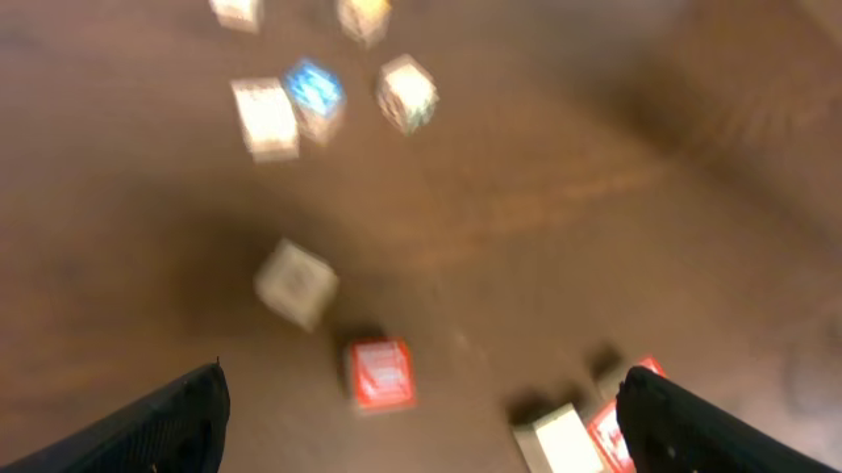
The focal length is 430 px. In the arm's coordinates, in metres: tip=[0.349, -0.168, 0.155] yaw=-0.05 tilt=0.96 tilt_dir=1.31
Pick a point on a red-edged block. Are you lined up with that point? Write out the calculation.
Red-edged block: at (382, 367)
Going straight down, the gripper lands at: (333, 427)
Gap right in the image ≈ 0.020 m
Gap up in the image ≈ 0.029 m
Image right, in the arm's axes = (cos(yaw), sin(yaw)) = (cos(-0.05), sin(-0.05)) = (0.999, -0.050)
Image up, in the arm's axes = (-sin(yaw), cos(yaw)) = (0.050, 0.999)
Move = gap right × image right + gap up × image up = 0.020 × (0.999, -0.050) + 0.029 × (0.050, 0.999) = (0.021, 0.028) m
Goal = tip + move = (0.349, -0.168) + (0.021, 0.028) = (0.370, -0.140) m
Distance to move = √(0.021² + 0.028²) = 0.035 m
Lined up (within 0.02 m)? 0.035 ≥ 0.02, so no
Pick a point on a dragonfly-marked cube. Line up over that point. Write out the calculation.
Dragonfly-marked cube: at (313, 87)
Going straight down, the gripper lands at: (333, 427)
Gap right in the image ≈ -0.040 m
Gap up in the image ≈ 0.211 m
Image right, in the arm's axes = (cos(yaw), sin(yaw)) = (cos(-0.05), sin(-0.05)) = (0.999, -0.050)
Image up, in the arm's axes = (-sin(yaw), cos(yaw)) = (0.050, 0.999)
Move = gap right × image right + gap up × image up = -0.040 × (0.999, -0.050) + 0.211 × (0.050, 0.999) = (-0.029, 0.213) m
Goal = tip + move = (0.349, -0.168) + (-0.029, 0.213) = (0.320, 0.045) m
Distance to move = √((-0.029)² + 0.213²) = 0.215 m
Lined up before moving (within 0.02 m)? 0.215 ≥ 0.02, so no
